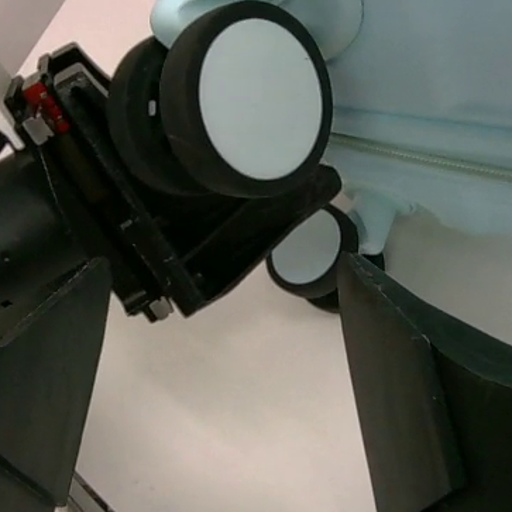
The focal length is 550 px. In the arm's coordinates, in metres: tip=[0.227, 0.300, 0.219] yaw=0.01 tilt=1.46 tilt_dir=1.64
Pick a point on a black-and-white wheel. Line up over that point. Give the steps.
Black-and-white wheel: at (303, 258)
Going straight down, the gripper lands at: (402, 396)
Offset right in the image ≈ -0.033 m
Offset up in the image ≈ 0.071 m
Image right, in the arm's axes = (cos(yaw), sin(yaw)) = (cos(0.01), sin(0.01)) = (1.000, 0.010)
Image up, in the arm's axes = (-sin(yaw), cos(yaw)) = (-0.010, 1.000)
Move = offset right · image right + offset up · image up = -0.033 · (1.000, 0.010) + 0.071 · (-0.010, 1.000) = (-0.034, 0.071) m
Target = tip + move = (0.227, 0.300) + (-0.034, 0.071) = (0.193, 0.371) m
Length of the move = √((-0.034)² + 0.071²) = 0.079 m
Already lined up (within 0.02 m)? 0.079 ≥ 0.02, so no
